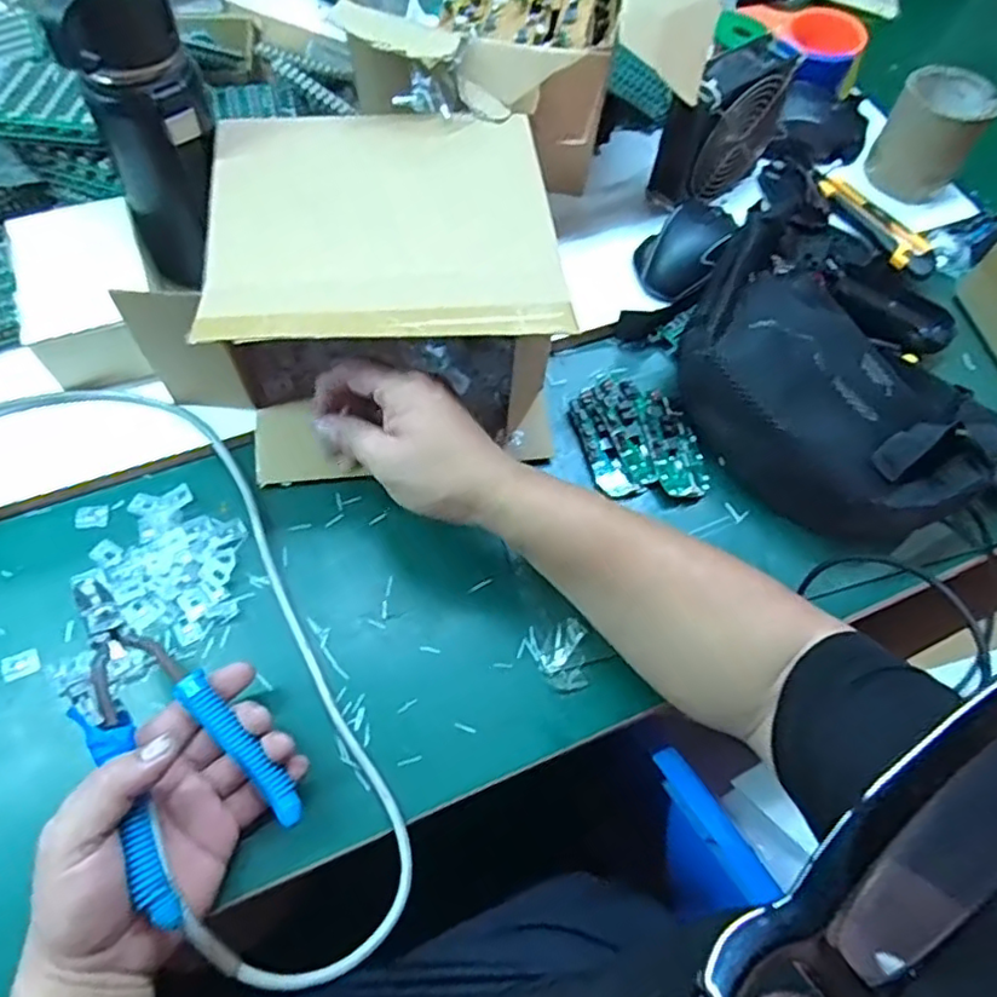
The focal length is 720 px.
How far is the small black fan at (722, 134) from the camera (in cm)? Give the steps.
Edge pixels: (759, 40), (706, 201)
Physical size across the line of sight ≈ 15.2 cm
Apparent size = sqrt((759 - 706)^2 + (201 - 40)^2) = 169 px
Distance = focal length * physical size / apparent size = 720 * 15.2 / 169 = 64.8 cm
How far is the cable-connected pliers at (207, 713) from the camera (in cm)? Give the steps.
Edge pixels: (84, 579), (291, 826)
Physical size across the line of sight ≈ 18.5 cm
Apparent size = sqrt((291 - 84)^2 + (826 - 579)^2) = 322 px
Distance = focal length * physical size / apparent size = 720 * 18.5 / 322 = 41.4 cm
